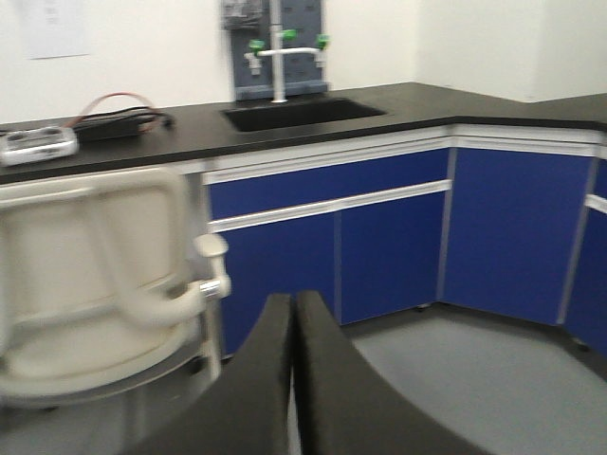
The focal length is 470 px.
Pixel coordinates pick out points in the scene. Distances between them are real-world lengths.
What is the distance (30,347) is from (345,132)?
0.915 metres

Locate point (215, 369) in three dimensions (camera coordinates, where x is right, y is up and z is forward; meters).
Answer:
(-0.182, -0.394, 1.133)

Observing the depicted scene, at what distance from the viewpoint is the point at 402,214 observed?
1506 mm

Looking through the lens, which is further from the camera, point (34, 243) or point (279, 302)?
point (34, 243)

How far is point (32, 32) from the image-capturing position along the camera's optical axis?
161.6 centimetres

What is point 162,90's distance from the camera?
1819 millimetres

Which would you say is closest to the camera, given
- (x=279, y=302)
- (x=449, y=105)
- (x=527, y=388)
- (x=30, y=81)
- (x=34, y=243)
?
(x=279, y=302)

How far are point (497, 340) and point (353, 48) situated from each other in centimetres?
128.5

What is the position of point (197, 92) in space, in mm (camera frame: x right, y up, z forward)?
(-372, 456, 1864)

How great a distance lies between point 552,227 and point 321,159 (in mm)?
735

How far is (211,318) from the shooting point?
1167mm

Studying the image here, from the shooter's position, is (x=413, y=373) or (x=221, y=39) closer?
(x=413, y=373)

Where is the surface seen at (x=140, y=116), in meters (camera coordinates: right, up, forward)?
(-0.451, 0.272, 1.406)

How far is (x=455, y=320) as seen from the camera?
1699mm

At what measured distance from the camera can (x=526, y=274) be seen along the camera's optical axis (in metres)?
1.510

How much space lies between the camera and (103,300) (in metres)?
0.834

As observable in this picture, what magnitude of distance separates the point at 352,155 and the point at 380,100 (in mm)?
462

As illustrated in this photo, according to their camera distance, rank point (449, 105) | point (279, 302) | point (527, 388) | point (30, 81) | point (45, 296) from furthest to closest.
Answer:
point (30, 81)
point (449, 105)
point (527, 388)
point (45, 296)
point (279, 302)

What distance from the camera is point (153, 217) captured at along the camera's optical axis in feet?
2.677

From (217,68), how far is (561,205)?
1.300m

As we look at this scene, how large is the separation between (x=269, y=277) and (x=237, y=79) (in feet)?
2.793

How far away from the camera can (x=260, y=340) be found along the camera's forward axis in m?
0.091

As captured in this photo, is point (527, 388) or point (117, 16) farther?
point (117, 16)
